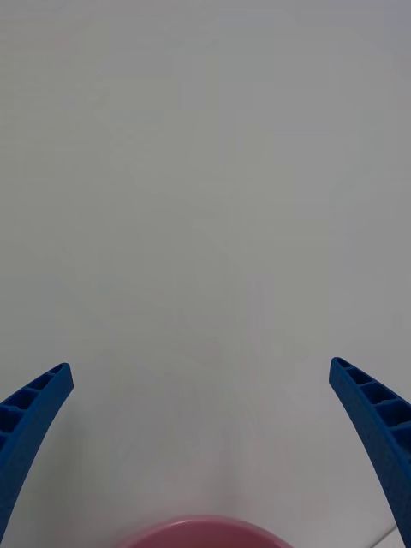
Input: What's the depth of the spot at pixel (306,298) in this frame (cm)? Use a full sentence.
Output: The spot at pixel (306,298) is at a depth of 24.6cm.
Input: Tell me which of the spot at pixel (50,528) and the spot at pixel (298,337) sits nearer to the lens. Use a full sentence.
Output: Comparing the spot at pixel (50,528) and the spot at pixel (298,337), the smaller distance from the camera belongs to the spot at pixel (50,528).
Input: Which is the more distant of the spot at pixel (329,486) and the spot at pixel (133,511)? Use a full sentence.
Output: Comparing how far the spot at pixel (329,486) and the spot at pixel (133,511) are from the camera, the farther is the spot at pixel (329,486).
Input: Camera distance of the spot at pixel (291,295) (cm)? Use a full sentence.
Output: Measured from the camera, the spot at pixel (291,295) is 24.1cm away.
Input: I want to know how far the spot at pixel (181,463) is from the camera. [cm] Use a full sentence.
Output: As far as I can tell, the spot at pixel (181,463) is 21.8cm from the camera.
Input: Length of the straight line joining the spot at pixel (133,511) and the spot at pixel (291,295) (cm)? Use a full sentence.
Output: Between the spot at pixel (133,511) and the spot at pixel (291,295), the distance is 17.4cm.
